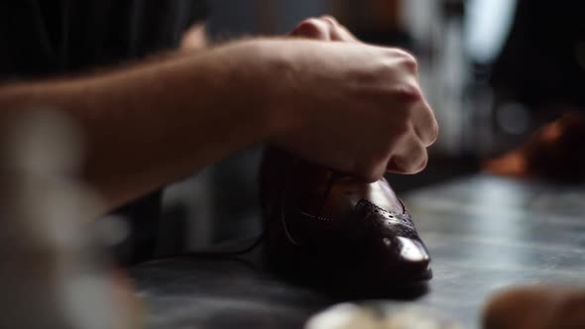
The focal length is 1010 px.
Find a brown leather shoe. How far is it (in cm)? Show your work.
Position in the image: (338, 228)
Edges: (261, 186), (429, 277)
Span in pixels = √((429 − 261)² + (277 − 186)²) = 191 px
Physical span ≈ 14.0 cm
Depth = focal length × physical span ÷ span in pixels = 1010 × 14.0 ÷ 191 = 74.0 cm
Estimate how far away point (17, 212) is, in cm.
53.3
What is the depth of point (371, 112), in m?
0.70
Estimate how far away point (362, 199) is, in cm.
74.0
